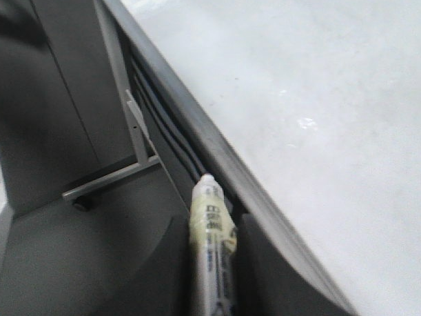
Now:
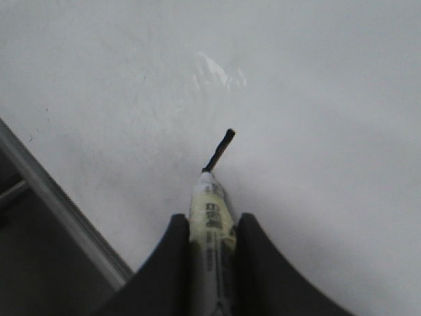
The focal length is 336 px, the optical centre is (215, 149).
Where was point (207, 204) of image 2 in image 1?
moved
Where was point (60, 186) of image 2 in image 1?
[233, 146]
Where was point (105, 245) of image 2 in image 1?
[271, 203]
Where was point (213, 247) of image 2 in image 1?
moved
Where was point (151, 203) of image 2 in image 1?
[335, 168]
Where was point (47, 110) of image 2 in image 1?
[235, 80]
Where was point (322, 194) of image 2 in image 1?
out of view
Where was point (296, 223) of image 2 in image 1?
out of view
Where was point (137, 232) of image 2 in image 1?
[311, 195]
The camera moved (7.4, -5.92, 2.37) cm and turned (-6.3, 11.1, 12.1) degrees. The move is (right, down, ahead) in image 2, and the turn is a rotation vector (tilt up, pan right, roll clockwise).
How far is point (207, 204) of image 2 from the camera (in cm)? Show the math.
Same point in image 1: it moved, so can't triangulate
Depth by eye ~ 11.2 cm
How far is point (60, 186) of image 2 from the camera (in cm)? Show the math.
Same point in image 1: (233, 146)
Lens distortion: small
Corrected for the turn = (233, 146) rotated by (6.3, -11.1, -12.1) degrees = (163, 112)
Parallax in x = 163 - 60 = 103 px
Pixels from centre = 163 - 215 = -52 px
Depth = (focal length * move right - pixels from centre * move ahead) / parallax = (336 * 7.4 - (-52) * 2.37) / 103 = (2486.4 - (-123.24)) / 103 = 2609.64 / 103 = 25.3 cm
